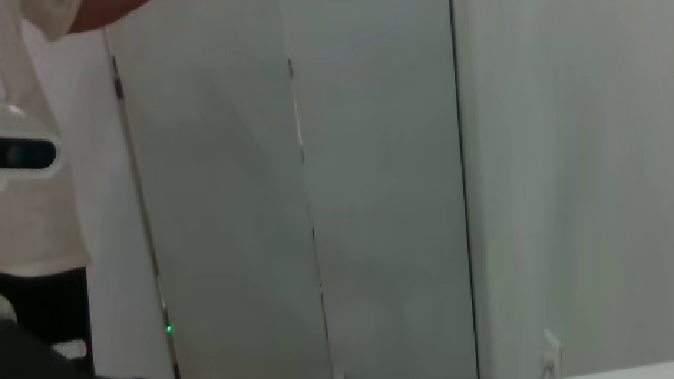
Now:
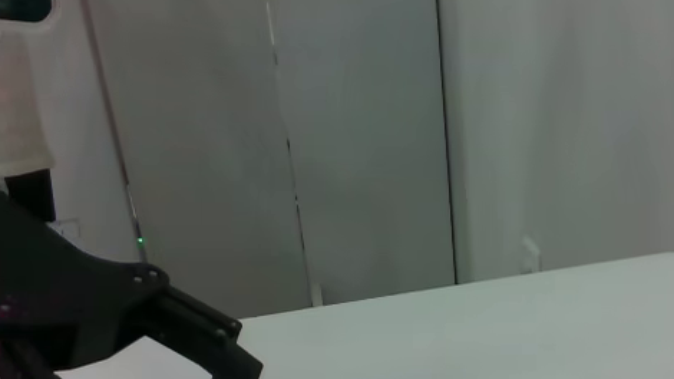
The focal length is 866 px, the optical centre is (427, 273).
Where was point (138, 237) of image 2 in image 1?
[166, 326]
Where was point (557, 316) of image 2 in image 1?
out of view
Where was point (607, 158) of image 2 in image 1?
[619, 259]
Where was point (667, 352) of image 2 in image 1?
out of view
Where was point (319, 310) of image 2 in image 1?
out of view
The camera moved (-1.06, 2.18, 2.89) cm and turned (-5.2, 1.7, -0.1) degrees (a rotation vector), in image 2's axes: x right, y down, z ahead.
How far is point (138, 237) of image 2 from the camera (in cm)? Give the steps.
In image 1: (166, 326)
Lens distortion: small
Corrected for the turn = (166, 326) rotated by (5.2, -1.7, 0.1) degrees = (138, 247)
Disparity in y = 247 − 237 = 10 px
Pixels from centre = 247 − 273 = -26 px
Depth = (focal length × move down − pixels from centre × move ahead) ÷ disparity = (866 × 2.18 − (-26) × 2.89) ÷ 10 = (1887.88 − (-75.14)) ÷ 10 = 1963.02 ÷ 10 = 196.3 cm
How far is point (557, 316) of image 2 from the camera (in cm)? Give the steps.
In image 1: out of view, so can't triangulate
Depth by eye ≈ 67.4 cm
